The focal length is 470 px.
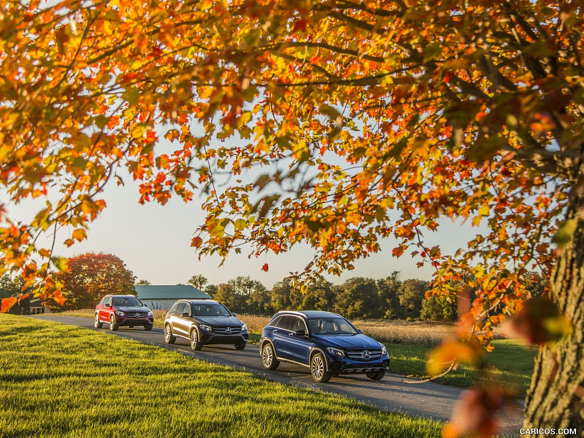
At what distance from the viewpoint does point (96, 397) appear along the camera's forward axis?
26.2 feet

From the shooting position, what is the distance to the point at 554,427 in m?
3.12

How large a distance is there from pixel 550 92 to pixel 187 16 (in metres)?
3.35

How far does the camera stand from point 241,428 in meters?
6.38

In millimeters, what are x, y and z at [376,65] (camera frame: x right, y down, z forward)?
(1073, -1961, 5945)

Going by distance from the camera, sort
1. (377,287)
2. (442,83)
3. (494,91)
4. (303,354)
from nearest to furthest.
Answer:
(494,91) → (442,83) → (303,354) → (377,287)

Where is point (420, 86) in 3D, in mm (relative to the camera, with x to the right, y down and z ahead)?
(1107, -1142, 4012)

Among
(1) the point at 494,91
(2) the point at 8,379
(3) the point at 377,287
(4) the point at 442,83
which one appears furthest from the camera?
(3) the point at 377,287

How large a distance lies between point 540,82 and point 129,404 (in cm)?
734

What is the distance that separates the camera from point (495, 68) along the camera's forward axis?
122 inches

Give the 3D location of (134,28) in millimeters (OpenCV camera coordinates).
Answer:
(-1428, -1734, 4234)

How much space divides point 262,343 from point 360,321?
29986 mm

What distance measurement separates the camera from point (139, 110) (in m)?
5.06

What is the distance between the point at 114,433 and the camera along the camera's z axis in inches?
237

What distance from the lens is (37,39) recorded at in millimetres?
4137

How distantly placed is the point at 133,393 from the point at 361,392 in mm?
4698

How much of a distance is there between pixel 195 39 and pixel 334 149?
316cm

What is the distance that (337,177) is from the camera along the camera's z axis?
5.06 metres

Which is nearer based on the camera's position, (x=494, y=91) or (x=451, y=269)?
(x=494, y=91)

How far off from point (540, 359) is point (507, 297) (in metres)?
2.33

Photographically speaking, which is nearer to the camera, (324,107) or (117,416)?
(324,107)

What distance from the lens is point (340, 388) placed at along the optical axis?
34.0 ft

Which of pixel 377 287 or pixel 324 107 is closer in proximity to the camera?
pixel 324 107
